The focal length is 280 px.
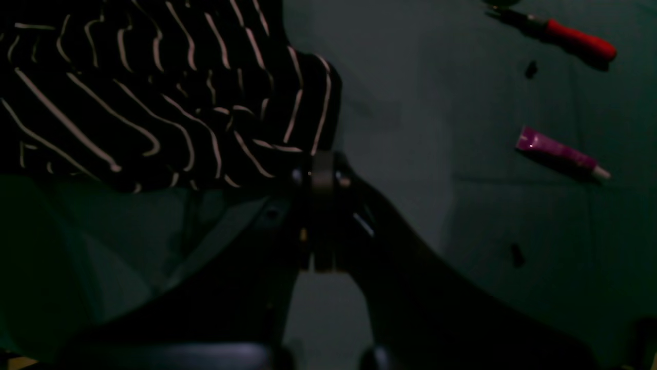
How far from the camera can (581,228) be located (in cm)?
25.9

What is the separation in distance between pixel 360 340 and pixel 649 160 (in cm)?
34.0

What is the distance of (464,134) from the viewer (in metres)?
0.265

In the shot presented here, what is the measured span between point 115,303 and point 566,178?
40.5 cm

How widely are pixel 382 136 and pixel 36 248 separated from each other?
0.295 m

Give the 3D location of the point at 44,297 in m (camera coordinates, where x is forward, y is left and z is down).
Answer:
(0.211, 0.218, 0.086)

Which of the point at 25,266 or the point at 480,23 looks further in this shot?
the point at 480,23

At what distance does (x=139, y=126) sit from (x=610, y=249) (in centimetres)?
41.6

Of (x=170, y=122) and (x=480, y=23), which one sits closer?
(x=170, y=122)

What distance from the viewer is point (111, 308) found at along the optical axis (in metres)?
0.212

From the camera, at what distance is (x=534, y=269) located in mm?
247

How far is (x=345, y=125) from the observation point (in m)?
0.255

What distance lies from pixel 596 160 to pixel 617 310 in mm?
138

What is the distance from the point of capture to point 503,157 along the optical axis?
0.867ft

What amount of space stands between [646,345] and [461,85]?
11.33 inches

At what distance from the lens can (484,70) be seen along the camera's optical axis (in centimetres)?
28.0

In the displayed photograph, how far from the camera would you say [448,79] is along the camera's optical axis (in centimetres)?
27.4

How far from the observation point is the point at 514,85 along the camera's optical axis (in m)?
0.280

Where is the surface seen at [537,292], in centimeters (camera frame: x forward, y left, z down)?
(24.4, -18.2, 9.3)

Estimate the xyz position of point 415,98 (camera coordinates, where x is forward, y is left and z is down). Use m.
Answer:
(0.267, -0.082, -0.083)
